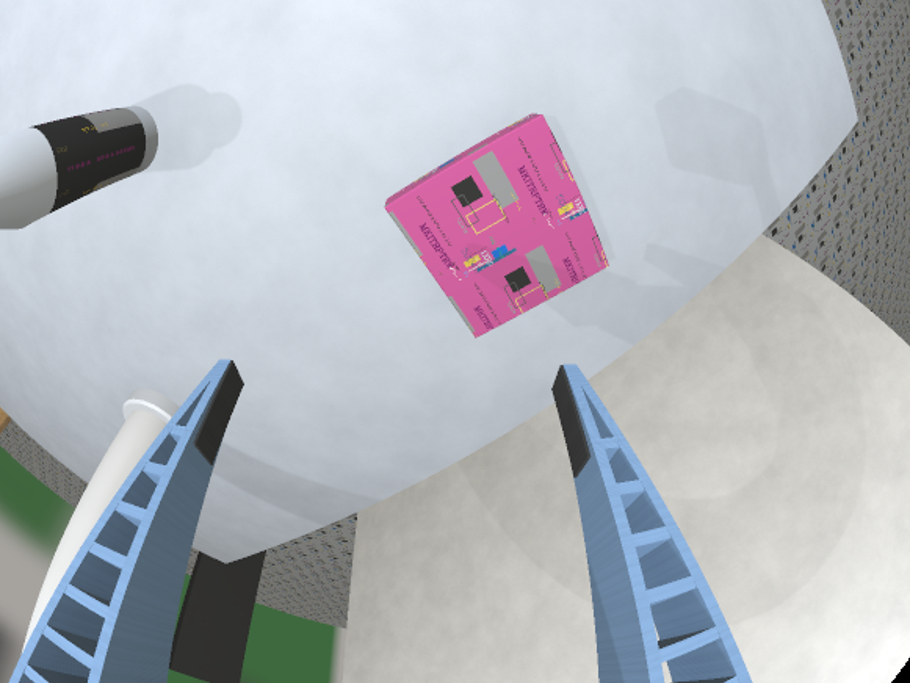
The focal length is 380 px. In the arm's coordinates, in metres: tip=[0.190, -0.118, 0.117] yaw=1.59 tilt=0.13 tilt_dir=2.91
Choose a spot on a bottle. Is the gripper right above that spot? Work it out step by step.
Bottle: pixel (41, 173)
Going straight down, the gripper lands at: (403, 226)
Error right in the image ~ -0.171 m
Error up in the image ~ 0.075 m
Image right, in the arm's axes = (cos(yaw), sin(yaw)) = (cos(1.59), sin(1.59)) = (-0.019, 1.000)
Image up, in the arm's axes = (-sin(yaw), cos(yaw)) = (-1.000, -0.019)
Move = error right * image right + error up * image up = -0.171 * (-0.019, 1.000) + 0.075 * (-1.000, -0.019) = (-0.072, -0.172) m
New position = tip + move = (0.190, -0.118) + (-0.072, -0.172) = (0.118, -0.290) m
Length of the move = sqrt((-0.072)**2 + (-0.172)**2) = 0.186 m
Lined up (within 0.02 m)? 0.186 >= 0.02, so no
